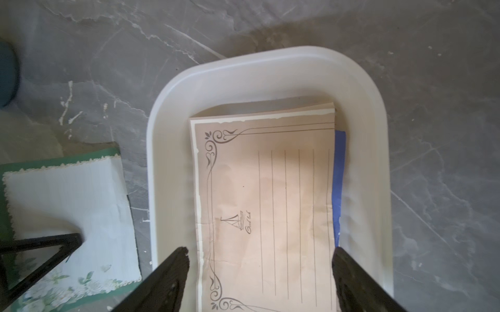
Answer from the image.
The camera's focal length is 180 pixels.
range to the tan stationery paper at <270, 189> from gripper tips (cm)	8
